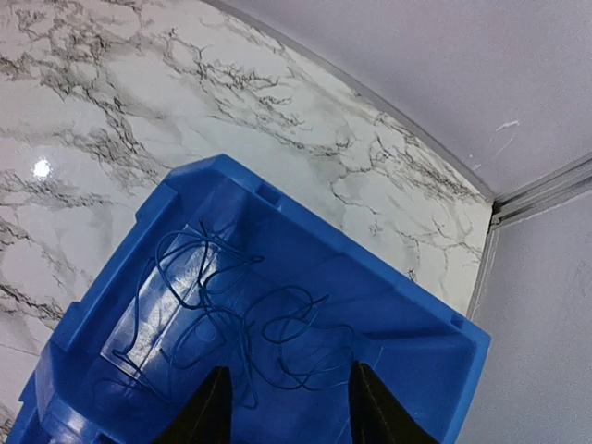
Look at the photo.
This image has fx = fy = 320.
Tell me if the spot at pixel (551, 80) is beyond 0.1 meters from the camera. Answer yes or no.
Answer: yes
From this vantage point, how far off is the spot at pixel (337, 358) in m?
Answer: approximately 0.249 meters
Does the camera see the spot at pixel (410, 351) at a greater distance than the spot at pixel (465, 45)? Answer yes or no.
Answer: no
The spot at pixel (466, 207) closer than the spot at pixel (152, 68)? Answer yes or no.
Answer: no
